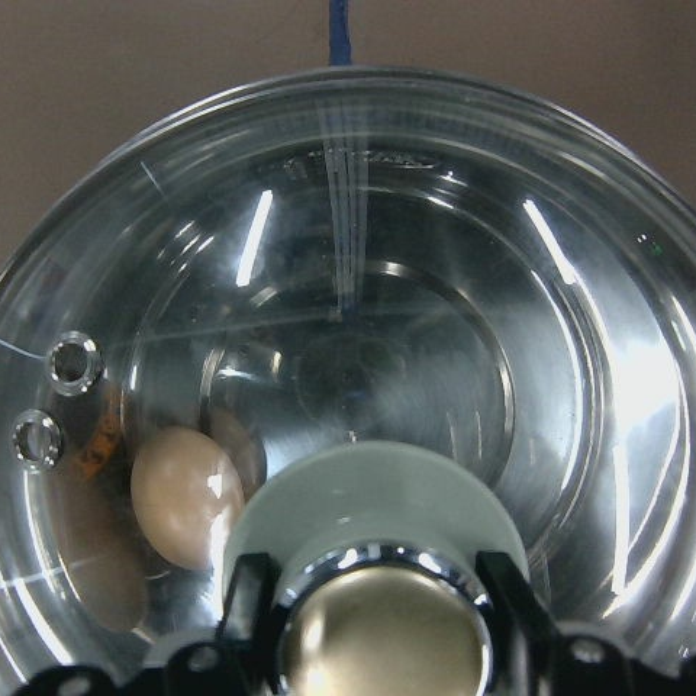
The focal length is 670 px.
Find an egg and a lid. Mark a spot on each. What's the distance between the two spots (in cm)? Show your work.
Egg: at (189, 499), depth ≈ 25.2 cm
Lid: at (324, 260), depth ≈ 26.2 cm
Offset in the image plane ≈ 10.4 cm
Depth offset = 26.2 - 25.2 = 1.0 cm
Distance = sqrt(offset in the image plane^2 + depth offset^2) = sqrt(10.4^2 + 1.0^2) = 10.4 cm
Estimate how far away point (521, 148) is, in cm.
19.1
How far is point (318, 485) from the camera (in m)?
0.154
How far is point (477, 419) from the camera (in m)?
0.284
